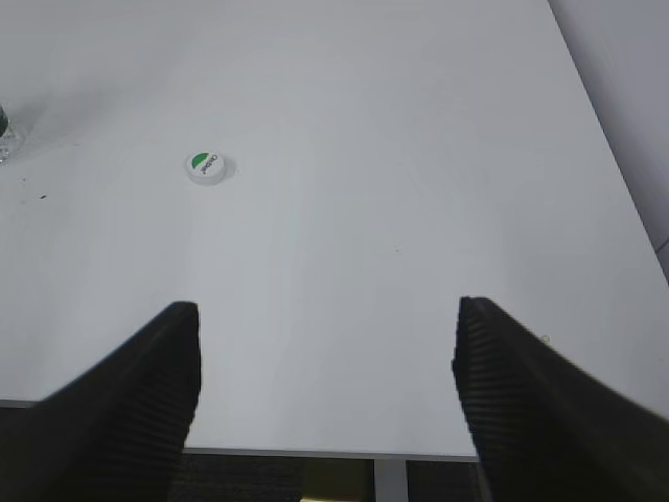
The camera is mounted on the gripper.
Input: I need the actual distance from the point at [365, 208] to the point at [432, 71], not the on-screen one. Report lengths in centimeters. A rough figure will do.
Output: 21 cm.
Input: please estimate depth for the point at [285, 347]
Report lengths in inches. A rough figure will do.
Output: 14 in.
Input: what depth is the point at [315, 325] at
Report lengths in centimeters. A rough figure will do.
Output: 37 cm.
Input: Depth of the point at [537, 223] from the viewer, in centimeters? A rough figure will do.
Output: 45 cm.
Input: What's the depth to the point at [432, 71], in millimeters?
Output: 561 mm.
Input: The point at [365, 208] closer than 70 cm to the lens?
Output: Yes.
